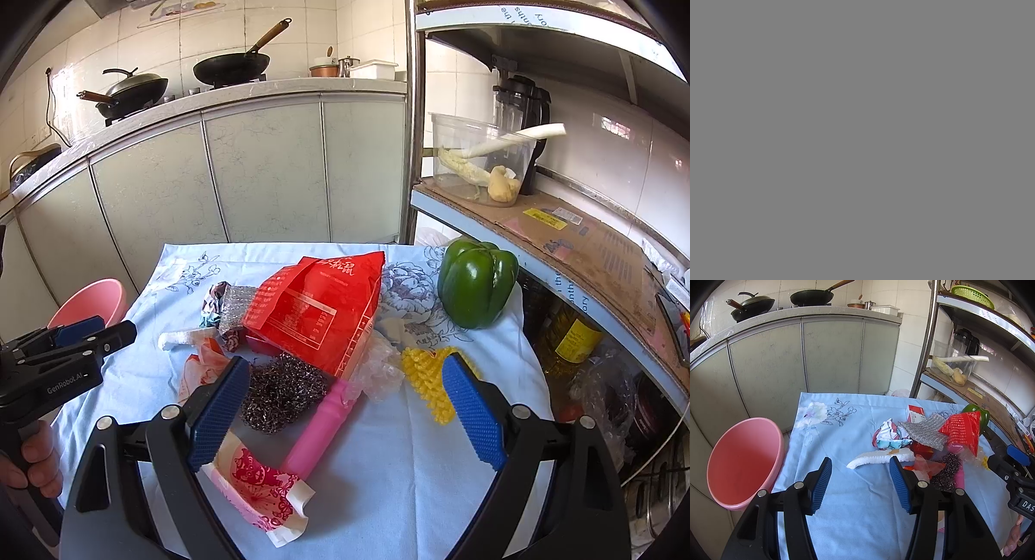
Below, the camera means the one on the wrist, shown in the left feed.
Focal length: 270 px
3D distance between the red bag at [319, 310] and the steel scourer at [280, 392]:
74 millimetres
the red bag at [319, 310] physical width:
76 millimetres
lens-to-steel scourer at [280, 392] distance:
184 millimetres
